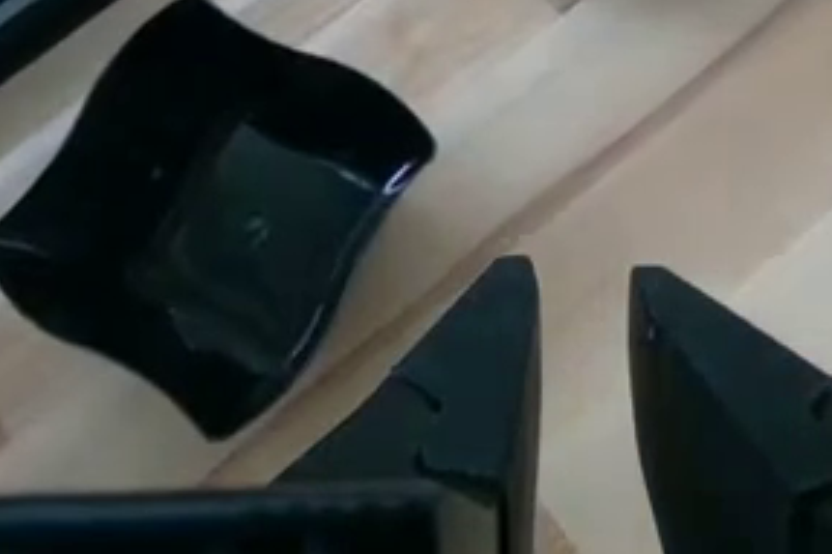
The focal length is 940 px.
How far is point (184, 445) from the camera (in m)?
0.236
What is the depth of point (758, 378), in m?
0.076
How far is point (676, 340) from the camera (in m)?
0.085
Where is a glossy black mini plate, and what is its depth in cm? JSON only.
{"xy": [178, 245], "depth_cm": 25.2}
